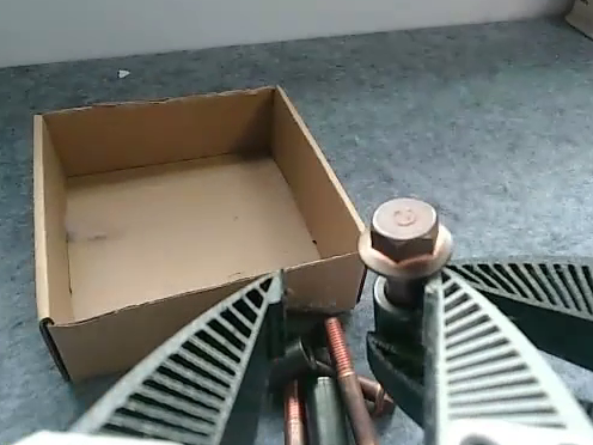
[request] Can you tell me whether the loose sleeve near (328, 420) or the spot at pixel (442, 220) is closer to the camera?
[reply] loose sleeve near (328, 420)
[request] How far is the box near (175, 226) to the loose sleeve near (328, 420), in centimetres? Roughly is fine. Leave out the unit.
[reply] 15
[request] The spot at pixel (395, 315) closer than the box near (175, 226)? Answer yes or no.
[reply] yes
